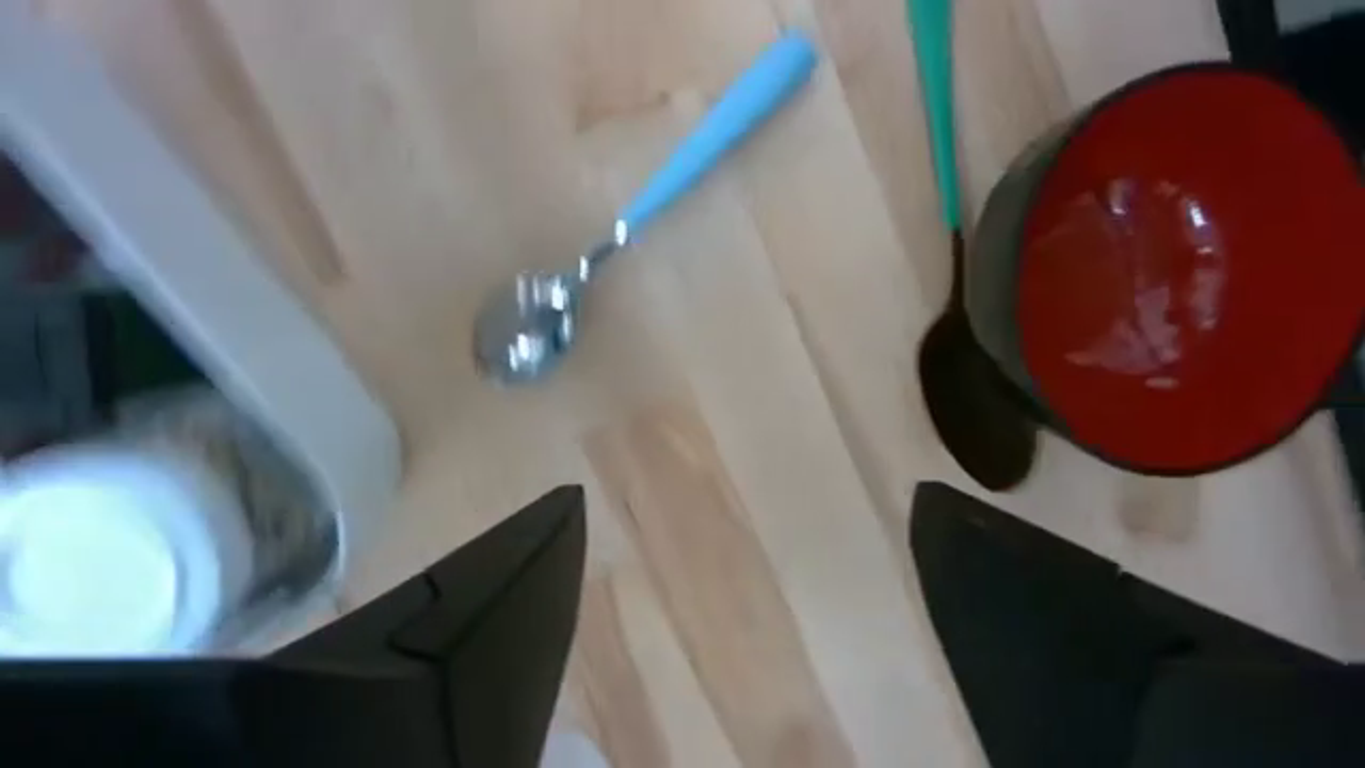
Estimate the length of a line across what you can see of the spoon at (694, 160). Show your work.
Real size ≈ 15.6 cm
Edges: (483, 372), (812, 43)
Size in the image = √((812 − 483)² + (372 − 43)²) = 465 px
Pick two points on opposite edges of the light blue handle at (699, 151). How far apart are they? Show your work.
Real size ≈ 8.6 cm
Edges: (625, 226), (809, 42)
Size in the image = √((809 − 625)² + (226 − 42)²) = 260 px
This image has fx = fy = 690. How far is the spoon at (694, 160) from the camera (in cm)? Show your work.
Distance from the camera = focal length × real size / size in the image = 690 × 15.6 / 465 = 23.1 cm
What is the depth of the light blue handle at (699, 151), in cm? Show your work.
Distance from the camera = focal length × real size / size in the image = 690 × 8.6 / 260 = 22.8 cm
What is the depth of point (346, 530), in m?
0.161
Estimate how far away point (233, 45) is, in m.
0.212
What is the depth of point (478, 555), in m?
0.079
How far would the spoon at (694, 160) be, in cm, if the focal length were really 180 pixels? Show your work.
Distance from the camera = focal length × real size / size in the image = 180 × 15.6 / 465 = 6.0 cm
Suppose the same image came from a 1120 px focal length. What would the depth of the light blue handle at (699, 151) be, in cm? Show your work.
Distance from the camera = focal length × real size / size in the image = 1120 × 8.6 / 260 = 37.0 cm
